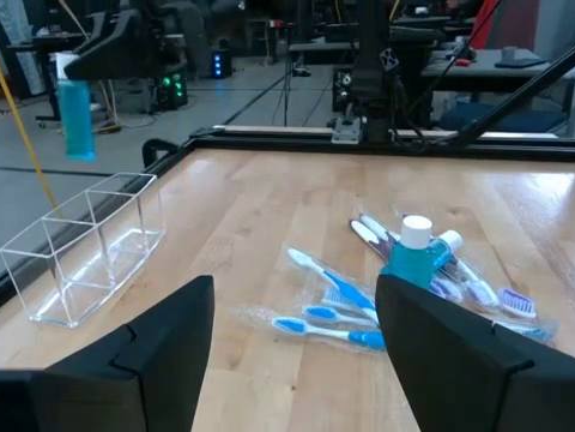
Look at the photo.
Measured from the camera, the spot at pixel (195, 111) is 4.533m away.
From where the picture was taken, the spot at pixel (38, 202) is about 2.516m away.
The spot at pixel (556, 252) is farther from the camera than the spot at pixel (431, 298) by 0.358m.
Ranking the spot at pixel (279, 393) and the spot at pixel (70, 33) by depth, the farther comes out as the spot at pixel (70, 33).
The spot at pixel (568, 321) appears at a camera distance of 0.352m.
